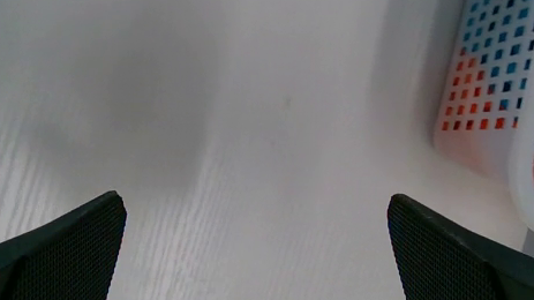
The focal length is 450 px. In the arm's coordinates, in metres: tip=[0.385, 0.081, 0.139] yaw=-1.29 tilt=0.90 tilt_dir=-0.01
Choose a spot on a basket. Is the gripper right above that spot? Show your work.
Basket: pixel (498, 79)
Going straight down, the gripper lands at: (185, 173)
Error right in the image ≈ 0.166 m
Error up in the image ≈ 0.055 m
Image right, in the arm's axes = (cos(yaw), sin(yaw)) = (cos(-1.29), sin(-1.29)) = (0.277, -0.961)
Image up, in the arm's axes = (-sin(yaw), cos(yaw)) = (0.961, 0.277)
Move = error right · image right + error up · image up = 0.166 · (0.277, -0.961) + 0.055 · (0.961, 0.277) = (0.099, -0.144) m
Target = tip + move = (0.385, 0.081) + (0.099, -0.144) = (0.484, -0.063) m
Distance to move = √(0.099² + (-0.144)²) = 0.175 m
Lined up (within 0.02 m)? 0.175 ≥ 0.02, so no
